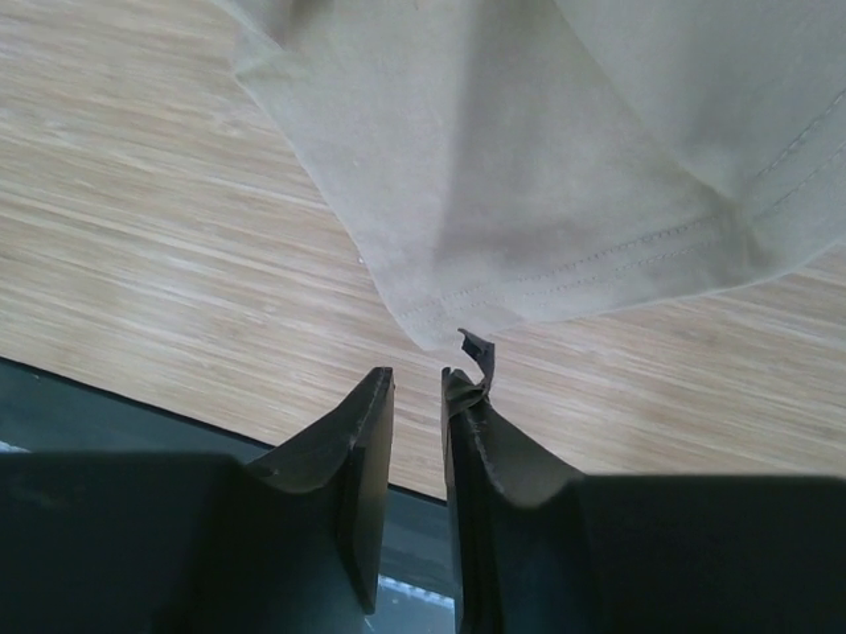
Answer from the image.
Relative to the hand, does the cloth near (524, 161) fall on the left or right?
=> Right
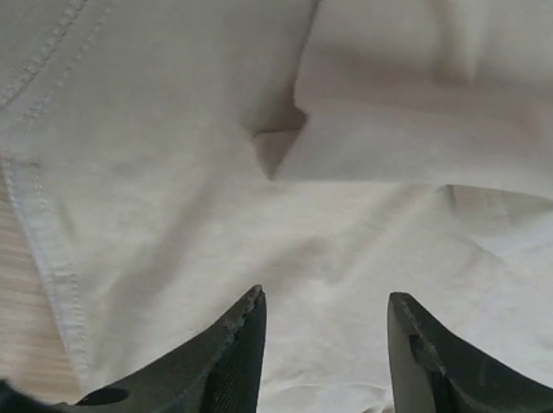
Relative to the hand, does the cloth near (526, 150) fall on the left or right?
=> Right
